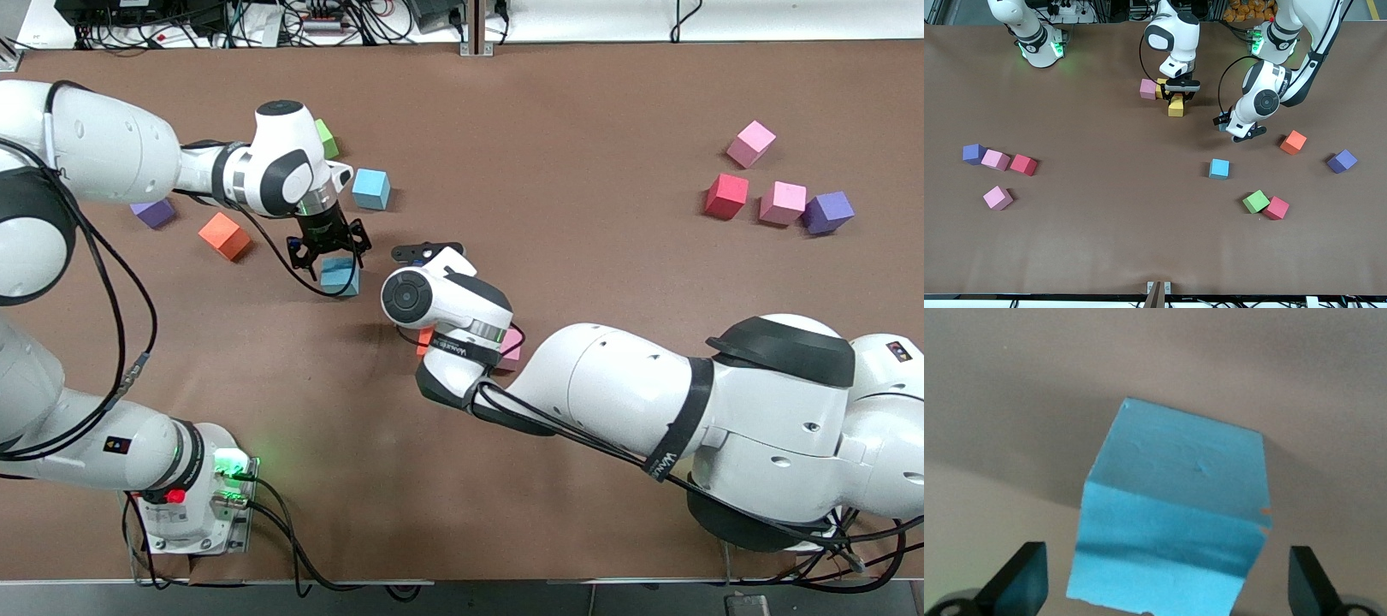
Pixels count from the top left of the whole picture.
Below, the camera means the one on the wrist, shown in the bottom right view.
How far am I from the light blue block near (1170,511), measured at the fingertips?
1.8 in
